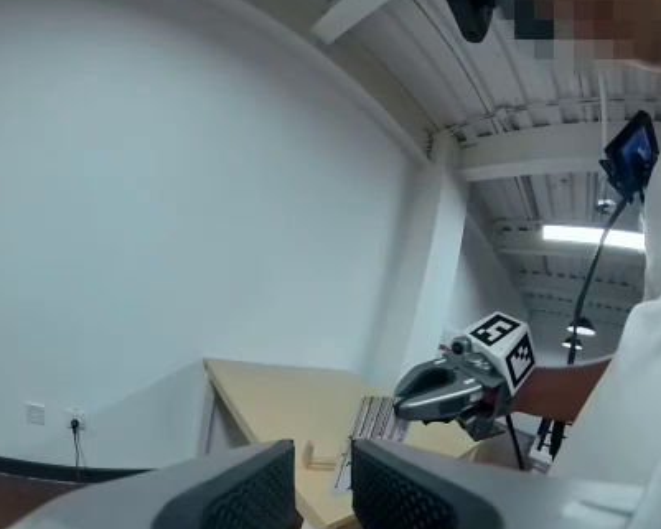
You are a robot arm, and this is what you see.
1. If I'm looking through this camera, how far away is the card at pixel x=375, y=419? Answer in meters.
Roughly 0.231 m
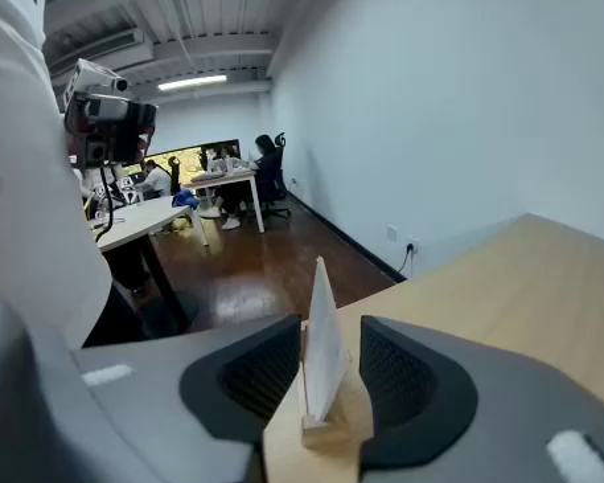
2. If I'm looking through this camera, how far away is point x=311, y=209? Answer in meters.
Roughly 2.815 m
